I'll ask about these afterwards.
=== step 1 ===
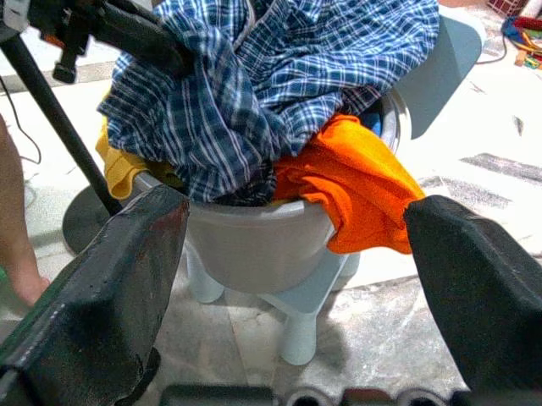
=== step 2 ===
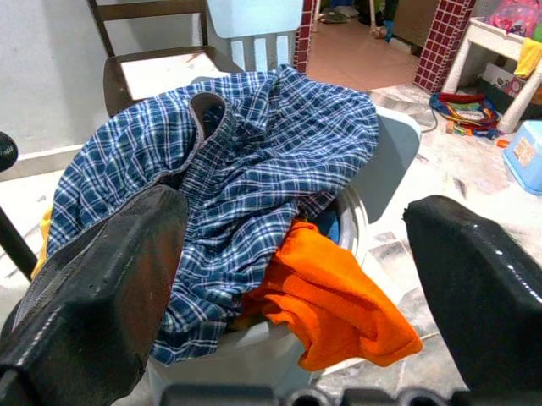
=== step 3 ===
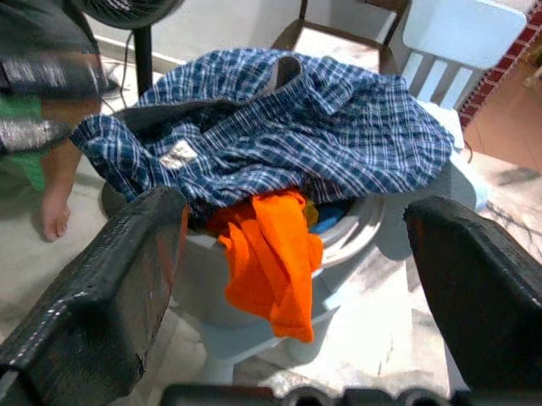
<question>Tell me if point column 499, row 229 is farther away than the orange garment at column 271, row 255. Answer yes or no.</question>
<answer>No</answer>
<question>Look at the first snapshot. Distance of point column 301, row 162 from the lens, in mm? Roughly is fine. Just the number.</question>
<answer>323</answer>
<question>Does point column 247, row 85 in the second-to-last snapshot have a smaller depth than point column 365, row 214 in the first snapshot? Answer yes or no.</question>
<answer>No</answer>
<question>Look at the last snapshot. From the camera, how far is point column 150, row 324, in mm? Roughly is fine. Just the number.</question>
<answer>78</answer>
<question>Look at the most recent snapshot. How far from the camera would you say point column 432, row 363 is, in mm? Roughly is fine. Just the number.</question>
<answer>936</answer>
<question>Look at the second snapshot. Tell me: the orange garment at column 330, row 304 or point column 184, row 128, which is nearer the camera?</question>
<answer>orange garment at column 330, row 304</answer>
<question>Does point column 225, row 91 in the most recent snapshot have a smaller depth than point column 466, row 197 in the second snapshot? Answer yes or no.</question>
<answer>Yes</answer>
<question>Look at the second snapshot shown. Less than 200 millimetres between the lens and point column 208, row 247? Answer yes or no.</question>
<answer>No</answer>
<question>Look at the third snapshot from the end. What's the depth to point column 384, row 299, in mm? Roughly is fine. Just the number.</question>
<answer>860</answer>
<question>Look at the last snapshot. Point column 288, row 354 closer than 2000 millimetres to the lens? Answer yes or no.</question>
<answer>Yes</answer>
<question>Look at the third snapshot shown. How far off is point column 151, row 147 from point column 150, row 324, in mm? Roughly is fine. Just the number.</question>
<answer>346</answer>
